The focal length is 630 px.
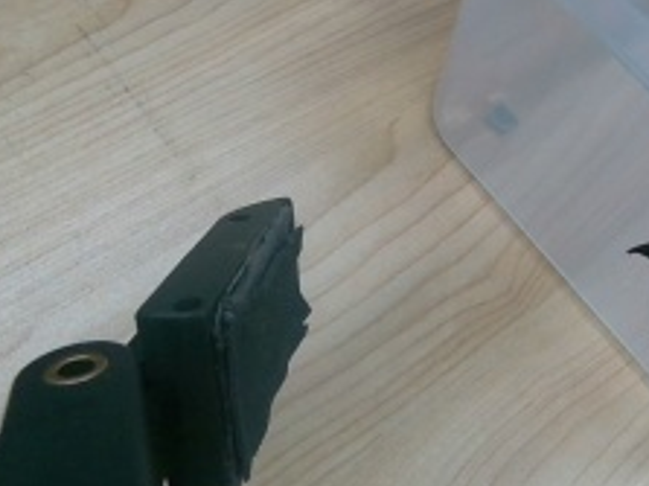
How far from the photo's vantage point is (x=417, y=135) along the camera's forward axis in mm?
231

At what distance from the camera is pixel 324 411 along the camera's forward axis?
0.19 metres

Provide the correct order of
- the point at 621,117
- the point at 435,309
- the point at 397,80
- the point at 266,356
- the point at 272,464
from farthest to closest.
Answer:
the point at 397,80
the point at 435,309
the point at 272,464
the point at 621,117
the point at 266,356

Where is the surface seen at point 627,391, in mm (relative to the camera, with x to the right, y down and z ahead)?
(100, 50, 195)

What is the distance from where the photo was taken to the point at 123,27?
241 mm

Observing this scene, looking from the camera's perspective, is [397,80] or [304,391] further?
[397,80]

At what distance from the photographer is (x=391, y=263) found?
20.9 cm

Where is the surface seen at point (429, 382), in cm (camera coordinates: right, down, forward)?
(3.3, 4.4, 19.4)

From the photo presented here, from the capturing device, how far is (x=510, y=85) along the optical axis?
18.3 centimetres

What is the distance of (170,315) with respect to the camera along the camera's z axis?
0.08 metres

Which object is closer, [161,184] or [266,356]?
[266,356]

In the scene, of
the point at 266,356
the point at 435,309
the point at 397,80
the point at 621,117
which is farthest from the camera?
the point at 397,80

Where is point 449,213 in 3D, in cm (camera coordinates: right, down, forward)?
(4.4, -1.0, 21.9)

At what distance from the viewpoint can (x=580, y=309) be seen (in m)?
0.21

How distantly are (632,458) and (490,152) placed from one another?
4.33 inches

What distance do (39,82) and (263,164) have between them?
0.08 metres

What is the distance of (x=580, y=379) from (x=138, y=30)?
0.20 metres

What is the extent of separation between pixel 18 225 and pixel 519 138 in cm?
15.5

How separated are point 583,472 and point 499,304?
59 millimetres

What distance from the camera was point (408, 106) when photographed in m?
0.24

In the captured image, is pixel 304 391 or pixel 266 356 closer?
pixel 266 356

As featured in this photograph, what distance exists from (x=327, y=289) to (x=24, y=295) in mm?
87

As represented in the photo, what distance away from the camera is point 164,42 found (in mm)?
240
